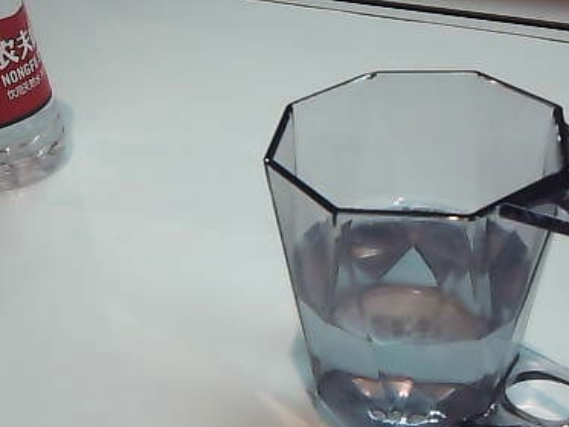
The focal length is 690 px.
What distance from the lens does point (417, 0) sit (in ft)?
1.817

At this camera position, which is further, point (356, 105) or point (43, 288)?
point (43, 288)

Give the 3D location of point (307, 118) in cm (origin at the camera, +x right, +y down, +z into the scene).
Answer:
(0.7, -2.9, 21.6)

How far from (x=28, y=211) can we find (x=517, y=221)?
0.902ft

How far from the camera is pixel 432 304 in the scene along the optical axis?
0.179 m

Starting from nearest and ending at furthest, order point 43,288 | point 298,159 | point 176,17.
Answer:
1. point 298,159
2. point 43,288
3. point 176,17

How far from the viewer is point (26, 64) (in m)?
0.361

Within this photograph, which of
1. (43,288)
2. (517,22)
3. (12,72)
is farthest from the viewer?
(517,22)

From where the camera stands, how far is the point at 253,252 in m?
0.319

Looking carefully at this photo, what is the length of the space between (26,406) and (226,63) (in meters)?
0.304

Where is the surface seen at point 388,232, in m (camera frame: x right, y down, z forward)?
(0.024, 0.005, 0.165)

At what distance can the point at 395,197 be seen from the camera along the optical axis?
0.806ft

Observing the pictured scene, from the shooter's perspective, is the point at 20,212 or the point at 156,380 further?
the point at 20,212

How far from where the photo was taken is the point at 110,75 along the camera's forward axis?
494 millimetres

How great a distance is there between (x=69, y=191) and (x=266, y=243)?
0.122 meters

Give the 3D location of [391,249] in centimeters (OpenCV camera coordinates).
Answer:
(2.6, 0.9, 16.8)

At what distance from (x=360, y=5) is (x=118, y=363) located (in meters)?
0.387

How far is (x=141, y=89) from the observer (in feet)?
1.551

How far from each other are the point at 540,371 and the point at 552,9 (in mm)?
365

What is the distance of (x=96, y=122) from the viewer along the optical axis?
438mm

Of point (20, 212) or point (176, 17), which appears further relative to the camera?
point (176, 17)

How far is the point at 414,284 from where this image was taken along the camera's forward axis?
0.573ft

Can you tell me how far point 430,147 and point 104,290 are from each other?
15.8 cm
